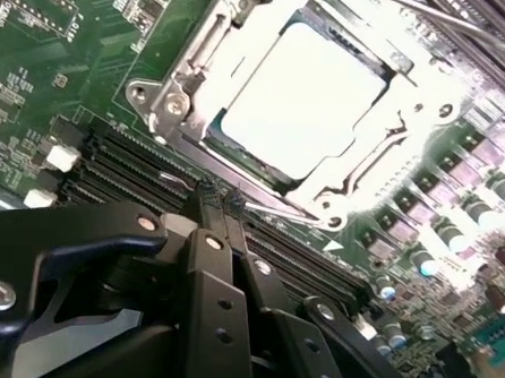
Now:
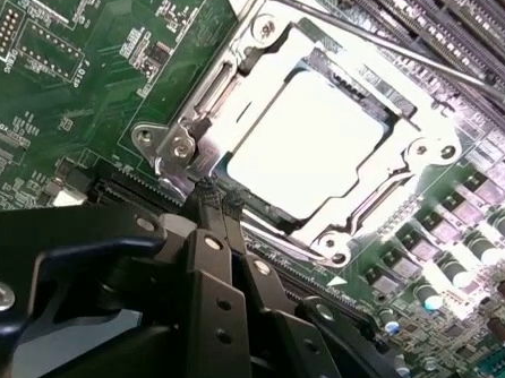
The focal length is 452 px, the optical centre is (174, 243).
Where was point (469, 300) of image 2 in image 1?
[466, 267]
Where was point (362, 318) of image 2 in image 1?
[359, 284]
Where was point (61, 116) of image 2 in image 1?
[55, 71]
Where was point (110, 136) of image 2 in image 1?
[104, 93]
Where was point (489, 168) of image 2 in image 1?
[488, 128]
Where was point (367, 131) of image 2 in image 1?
[363, 87]
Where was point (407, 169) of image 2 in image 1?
[403, 128]
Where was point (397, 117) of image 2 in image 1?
[395, 72]
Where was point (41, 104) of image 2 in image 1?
[35, 60]
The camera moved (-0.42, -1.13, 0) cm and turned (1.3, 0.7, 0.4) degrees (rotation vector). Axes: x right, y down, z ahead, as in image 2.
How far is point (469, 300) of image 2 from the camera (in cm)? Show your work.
Match in image 1: (466, 267)
Lens distortion: small
With the camera's turn undone = (466, 267) rotated by (-1.3, -0.7, -0.4) degrees = (459, 275)
Parallax in y = 275 − 300 = -25 px
Pixels from centre = 275 − 243 = 32 px
Depth = (focal length × move down − pixels from centre × move ahead) / parallax = (452 × (-1.13) − 32 × 0) / (-25) = (-510.76 − 0) / (-25) = -510.76 / (-25) = 20.4 cm
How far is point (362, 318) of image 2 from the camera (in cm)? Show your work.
Match in image 1: (359, 284)
Lens distortion: small
With the camera's turn undone = (359, 284) rotated by (-1.3, -0.7, -0.4) degrees = (353, 293)
Parallax in y = 293 − 318 = -25 px
Pixels from centre = 293 − 243 = 50 px
Depth = (focal length × move down − pixels from centre × move ahead) / parallax = (452 × (-1.13) − 50 × 0) / (-25) = (-510.76 − 0) / (-25) = -510.76 / (-25) = 20.4 cm
